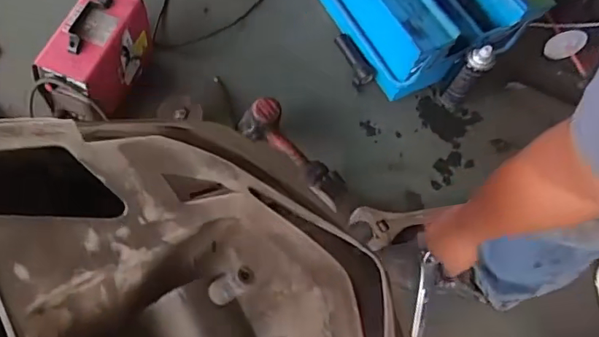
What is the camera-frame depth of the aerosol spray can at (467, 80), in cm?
117.6
